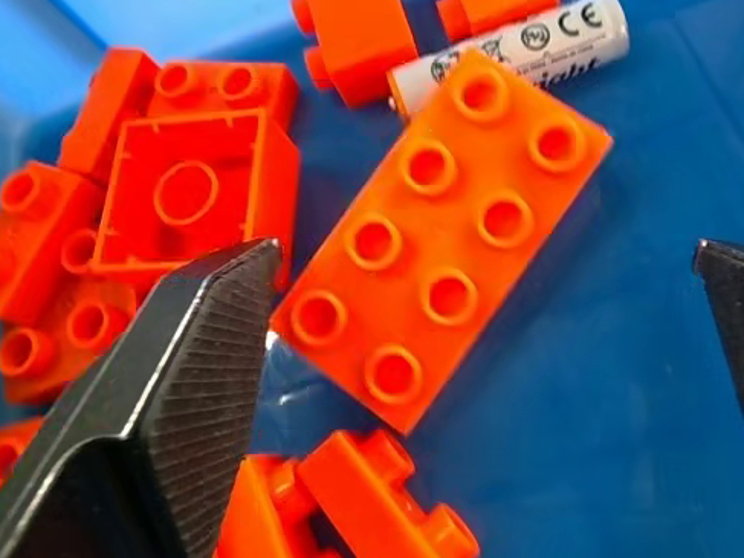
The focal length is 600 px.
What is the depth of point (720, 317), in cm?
9.2
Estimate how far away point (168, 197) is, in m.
0.122
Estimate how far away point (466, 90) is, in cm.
10.8
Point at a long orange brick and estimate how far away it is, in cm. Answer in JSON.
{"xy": [443, 240], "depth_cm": 10.5}
